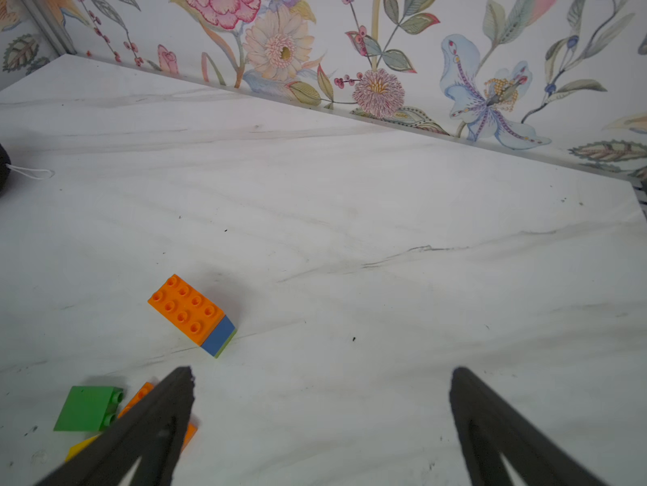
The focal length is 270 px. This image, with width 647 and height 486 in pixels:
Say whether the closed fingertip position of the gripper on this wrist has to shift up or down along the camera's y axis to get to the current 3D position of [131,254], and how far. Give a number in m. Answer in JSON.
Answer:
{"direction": "up", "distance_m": 0.034}

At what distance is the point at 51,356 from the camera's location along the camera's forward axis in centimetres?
27.3

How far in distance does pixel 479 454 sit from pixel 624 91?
54.3 cm

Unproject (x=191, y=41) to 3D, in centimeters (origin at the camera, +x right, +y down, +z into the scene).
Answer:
(-25.3, -36.0, 50.5)

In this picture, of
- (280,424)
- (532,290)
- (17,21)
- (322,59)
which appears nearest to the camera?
(280,424)

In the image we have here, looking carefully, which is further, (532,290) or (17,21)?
(17,21)

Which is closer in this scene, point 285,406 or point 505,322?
point 285,406

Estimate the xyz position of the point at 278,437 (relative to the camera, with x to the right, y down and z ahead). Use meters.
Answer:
(-0.040, 0.160, 0.246)

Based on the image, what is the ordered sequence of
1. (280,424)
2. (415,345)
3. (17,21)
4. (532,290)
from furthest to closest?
(17,21) → (532,290) → (415,345) → (280,424)

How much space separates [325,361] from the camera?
0.279 m

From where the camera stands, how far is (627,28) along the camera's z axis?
0.332 meters

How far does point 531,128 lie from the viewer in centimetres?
45.1

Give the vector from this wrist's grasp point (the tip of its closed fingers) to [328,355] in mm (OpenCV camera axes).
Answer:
(6, 60, 185)

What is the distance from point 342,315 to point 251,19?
46.8 cm

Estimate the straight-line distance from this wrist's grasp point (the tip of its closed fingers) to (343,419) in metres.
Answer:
0.189

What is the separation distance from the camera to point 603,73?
1.217 feet

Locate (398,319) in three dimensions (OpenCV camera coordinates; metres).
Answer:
(0.083, 0.078, 0.304)

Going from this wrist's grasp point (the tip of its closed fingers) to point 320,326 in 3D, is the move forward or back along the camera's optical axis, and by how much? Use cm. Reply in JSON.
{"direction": "forward", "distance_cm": 20.0}

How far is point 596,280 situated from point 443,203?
195 millimetres

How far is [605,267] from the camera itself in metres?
0.344

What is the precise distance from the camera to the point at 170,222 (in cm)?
36.1

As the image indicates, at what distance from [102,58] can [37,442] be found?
0.711m

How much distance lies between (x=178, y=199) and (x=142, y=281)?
0.117 m

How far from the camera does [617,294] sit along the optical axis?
326 millimetres

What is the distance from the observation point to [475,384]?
0.085m

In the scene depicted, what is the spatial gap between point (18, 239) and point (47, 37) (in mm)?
545

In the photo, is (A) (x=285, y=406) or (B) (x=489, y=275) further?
(B) (x=489, y=275)
